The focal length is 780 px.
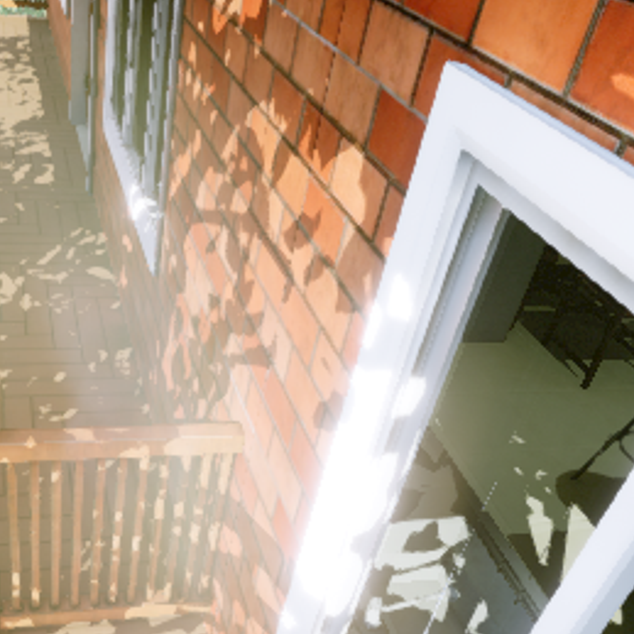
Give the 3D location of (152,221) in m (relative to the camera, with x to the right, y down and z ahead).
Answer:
(-0.79, -0.43, 3.74)

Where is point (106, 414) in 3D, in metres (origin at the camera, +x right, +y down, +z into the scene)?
(-1.04, 0.49, 3.72)

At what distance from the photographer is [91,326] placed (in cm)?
438

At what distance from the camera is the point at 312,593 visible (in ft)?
5.75

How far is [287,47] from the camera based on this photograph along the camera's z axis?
2.02 metres

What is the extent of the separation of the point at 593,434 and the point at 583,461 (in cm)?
29

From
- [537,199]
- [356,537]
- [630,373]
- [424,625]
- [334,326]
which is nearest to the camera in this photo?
[537,199]

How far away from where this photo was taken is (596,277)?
1.02 m

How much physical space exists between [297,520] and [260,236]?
78 centimetres

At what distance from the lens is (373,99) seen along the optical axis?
158 centimetres

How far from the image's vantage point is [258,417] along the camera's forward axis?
219 centimetres

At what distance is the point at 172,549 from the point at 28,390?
1.65m

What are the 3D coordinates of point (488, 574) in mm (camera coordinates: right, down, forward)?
(460, 718, 2177)

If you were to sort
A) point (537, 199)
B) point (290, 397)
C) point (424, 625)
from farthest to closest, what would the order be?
1. point (424, 625)
2. point (290, 397)
3. point (537, 199)

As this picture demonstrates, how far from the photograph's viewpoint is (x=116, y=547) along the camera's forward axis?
2.39 meters

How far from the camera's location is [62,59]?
27.8 feet

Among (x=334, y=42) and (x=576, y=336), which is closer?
(x=334, y=42)

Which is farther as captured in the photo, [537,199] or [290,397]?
[290,397]

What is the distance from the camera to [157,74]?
373cm

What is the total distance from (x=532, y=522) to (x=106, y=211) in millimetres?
3290

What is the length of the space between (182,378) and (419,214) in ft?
6.32

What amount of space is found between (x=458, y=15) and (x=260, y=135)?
951 millimetres

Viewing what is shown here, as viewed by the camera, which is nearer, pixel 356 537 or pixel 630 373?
pixel 356 537
